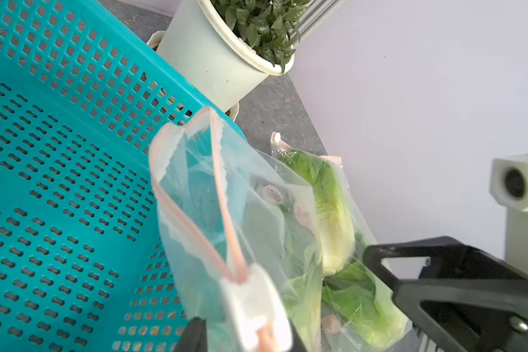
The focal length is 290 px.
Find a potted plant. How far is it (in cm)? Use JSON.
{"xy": [230, 37], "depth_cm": 30.6}
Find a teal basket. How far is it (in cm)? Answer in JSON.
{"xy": [3, 316], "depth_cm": 20.7}
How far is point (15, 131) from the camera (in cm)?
26.2
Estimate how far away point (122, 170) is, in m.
0.317
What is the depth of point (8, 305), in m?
0.212
